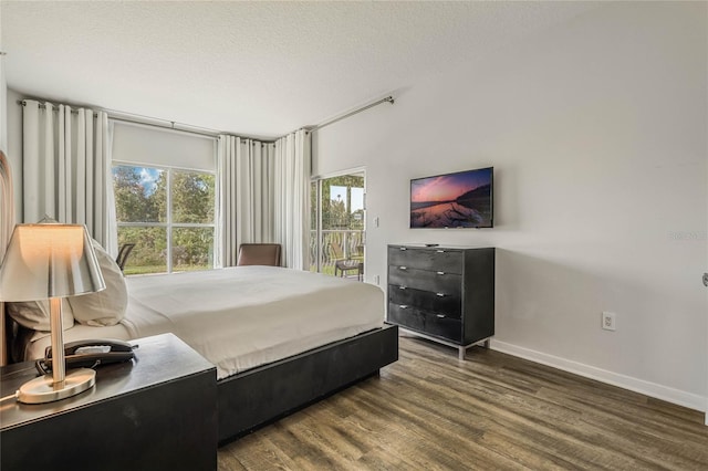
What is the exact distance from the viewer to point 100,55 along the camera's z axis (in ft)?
9.57

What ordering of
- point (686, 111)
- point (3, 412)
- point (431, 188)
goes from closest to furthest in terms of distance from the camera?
point (3, 412) < point (686, 111) < point (431, 188)

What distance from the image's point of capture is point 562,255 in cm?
266

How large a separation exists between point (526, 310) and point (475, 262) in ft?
2.03

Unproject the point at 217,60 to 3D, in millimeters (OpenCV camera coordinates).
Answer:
(-1254, -1610, 3004)

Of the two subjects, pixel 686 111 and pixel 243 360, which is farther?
pixel 686 111

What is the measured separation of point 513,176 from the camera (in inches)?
115

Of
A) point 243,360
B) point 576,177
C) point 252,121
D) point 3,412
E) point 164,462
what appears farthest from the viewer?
point 252,121

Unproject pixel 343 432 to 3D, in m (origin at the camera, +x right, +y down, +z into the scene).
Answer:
(-0.06, 1.09, 1.81)

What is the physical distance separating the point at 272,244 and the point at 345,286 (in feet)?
10.3

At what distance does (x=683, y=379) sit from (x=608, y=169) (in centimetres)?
147

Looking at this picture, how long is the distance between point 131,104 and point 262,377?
13.2ft

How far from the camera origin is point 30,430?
0.82m

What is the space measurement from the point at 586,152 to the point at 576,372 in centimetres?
171

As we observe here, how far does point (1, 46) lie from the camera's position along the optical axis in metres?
2.77

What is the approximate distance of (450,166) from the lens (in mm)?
3385

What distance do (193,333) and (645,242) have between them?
292 cm

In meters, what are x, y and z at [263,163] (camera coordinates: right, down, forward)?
(-1.58, -1.27, 5.73)

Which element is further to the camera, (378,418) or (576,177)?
(576,177)

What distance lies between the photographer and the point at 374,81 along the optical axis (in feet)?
11.5

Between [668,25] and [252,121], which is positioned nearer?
[668,25]

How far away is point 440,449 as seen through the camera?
1.68m

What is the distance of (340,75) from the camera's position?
336 centimetres
